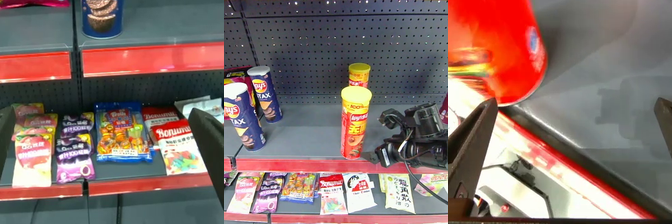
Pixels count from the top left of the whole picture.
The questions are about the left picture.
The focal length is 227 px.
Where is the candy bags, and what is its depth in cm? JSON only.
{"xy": [72, 146], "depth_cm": 73.1}
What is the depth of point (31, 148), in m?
0.707
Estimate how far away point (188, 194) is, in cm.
106.3
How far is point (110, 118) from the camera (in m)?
0.773
